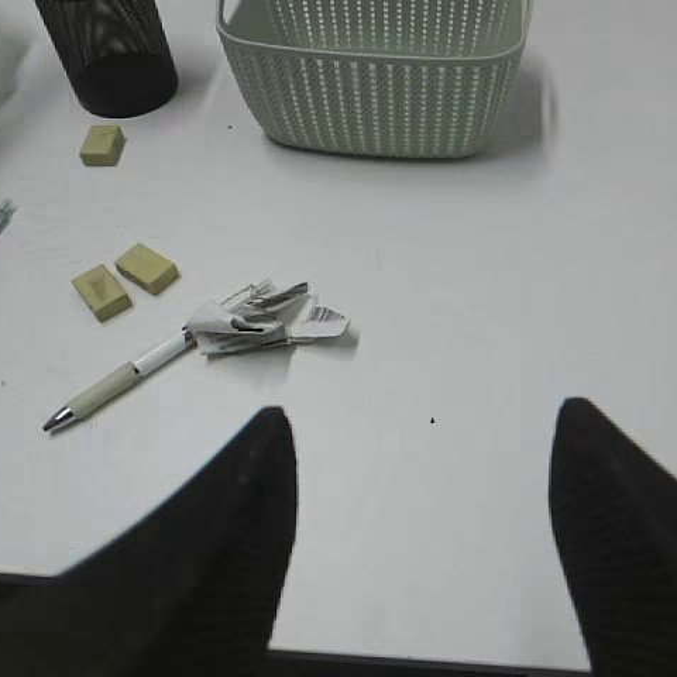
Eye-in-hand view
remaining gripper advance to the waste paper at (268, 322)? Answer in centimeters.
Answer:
Around 27.3cm to go.
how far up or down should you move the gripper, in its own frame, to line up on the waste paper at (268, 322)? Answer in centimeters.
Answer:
Move the gripper 10.2cm down.
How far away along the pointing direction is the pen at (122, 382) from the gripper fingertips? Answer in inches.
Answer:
9.4in more.
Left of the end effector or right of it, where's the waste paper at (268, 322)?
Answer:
Going by the photo, left.
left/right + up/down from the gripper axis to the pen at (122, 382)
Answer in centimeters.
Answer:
Go 16.4cm to the left and 12.1cm down.
